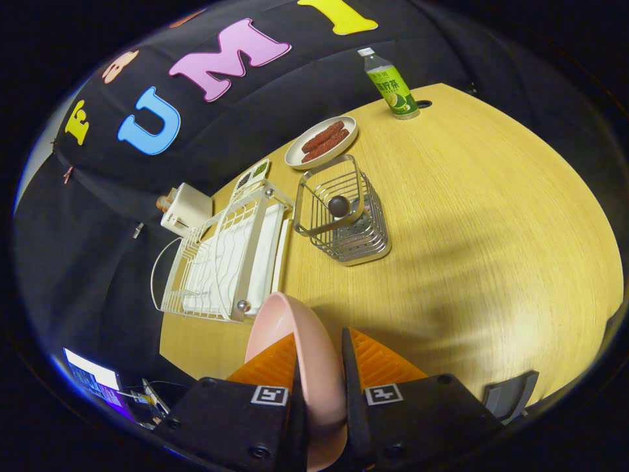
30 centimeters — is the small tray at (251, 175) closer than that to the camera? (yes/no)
no

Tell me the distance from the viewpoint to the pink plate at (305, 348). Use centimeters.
9.5 centimeters

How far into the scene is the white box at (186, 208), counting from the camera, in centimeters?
57.9 centimeters

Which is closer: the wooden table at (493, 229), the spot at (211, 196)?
the wooden table at (493, 229)

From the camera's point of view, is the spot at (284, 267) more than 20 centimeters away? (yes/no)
yes

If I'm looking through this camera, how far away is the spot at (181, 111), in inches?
19.9 inches

